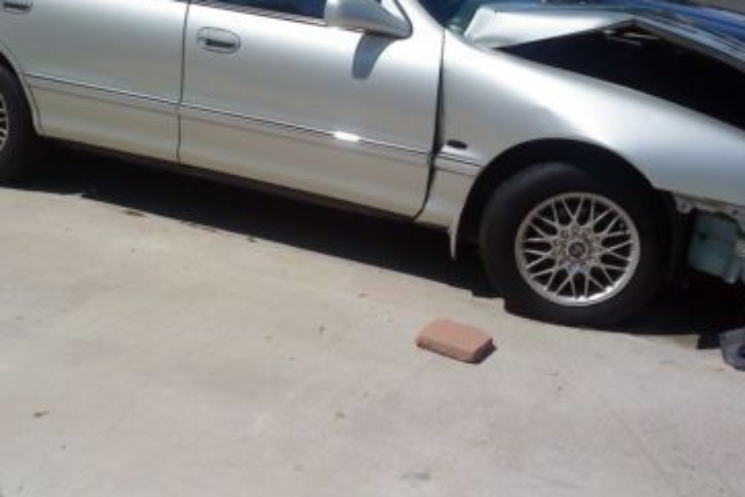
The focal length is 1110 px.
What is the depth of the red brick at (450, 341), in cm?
418.9
